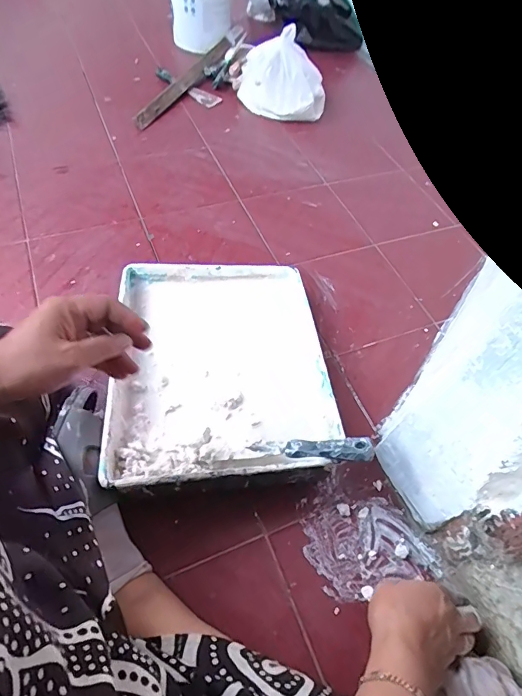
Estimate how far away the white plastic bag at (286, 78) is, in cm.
105.5
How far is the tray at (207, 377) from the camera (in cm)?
60.3
